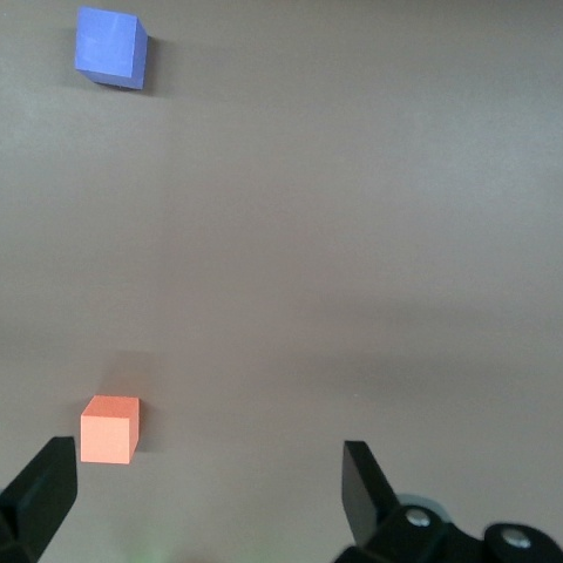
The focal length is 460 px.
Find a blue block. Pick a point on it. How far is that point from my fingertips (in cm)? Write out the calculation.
Where the fingertips would meet: pixel (213, 448), depth ~ 16.4 cm
Blue block: pixel (112, 38), depth ~ 46.3 cm
Forward = object depth - fingertip depth = 46.3 - 16.4 = 29.9 cm
Right of the fingertips ~ -12.4 cm
Down from the fingertips ~ -31.2 cm
Distance = sqrt(forward**2 + right**2 + down**2) = sqrt(29.9**2 + (-12.4)**2 + (-31.2)**2) = 45.0 cm
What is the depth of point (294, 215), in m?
0.566
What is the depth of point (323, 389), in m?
0.616
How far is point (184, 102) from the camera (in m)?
0.535
